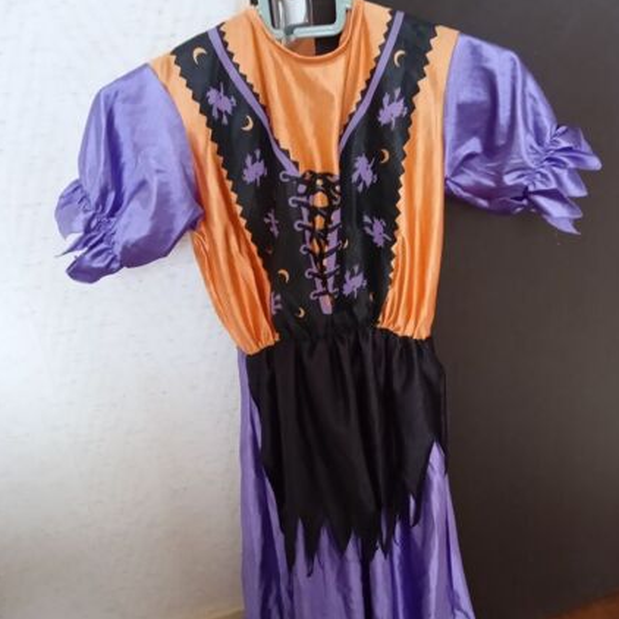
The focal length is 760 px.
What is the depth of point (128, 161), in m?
0.62
